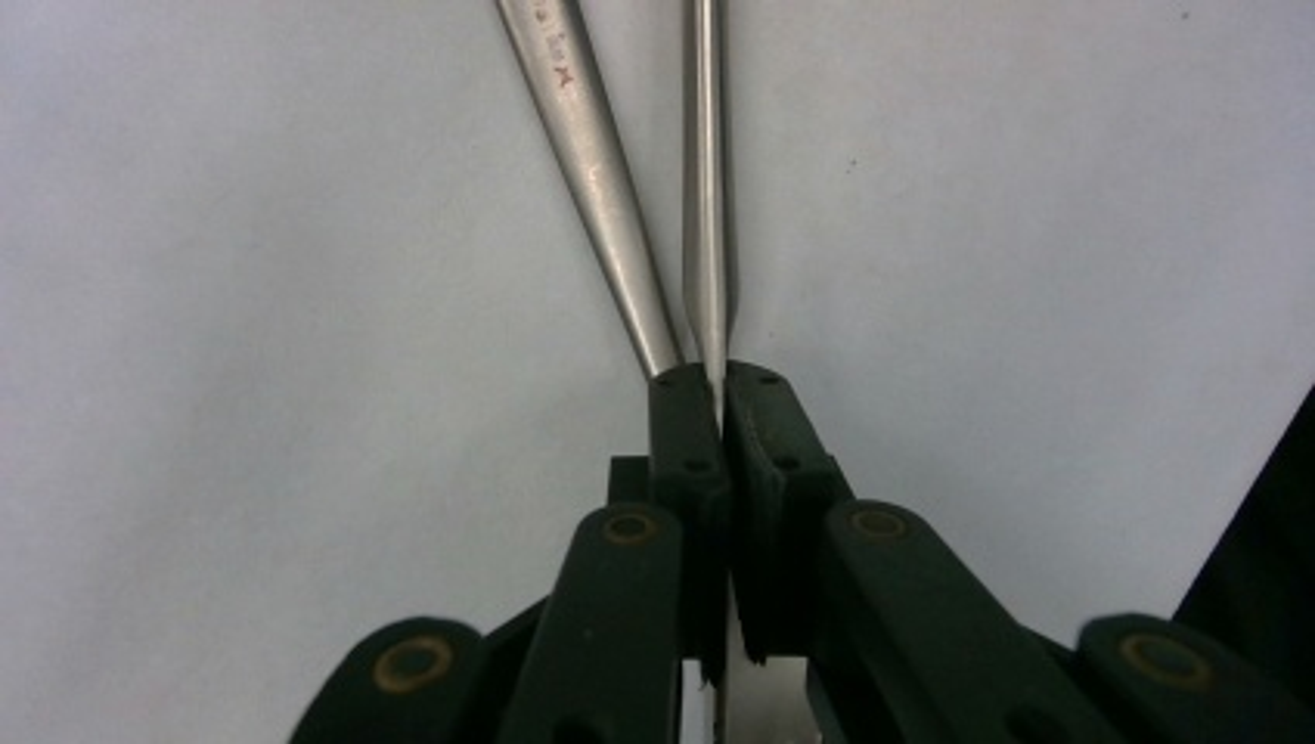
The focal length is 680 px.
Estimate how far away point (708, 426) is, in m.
0.09
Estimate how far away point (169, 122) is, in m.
0.11
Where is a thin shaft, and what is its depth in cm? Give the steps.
Pixel: (534, 38)
Edges: (570, 190), (628, 168)
Size in the image = √((628 − 570)² + (190 − 168)²) = 62 px
True size ≈ 1.1 cm
Distance = focal length × true size / size in the image = 680 × 1.1 / 62 = 12.1 cm
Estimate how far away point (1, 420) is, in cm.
11.6
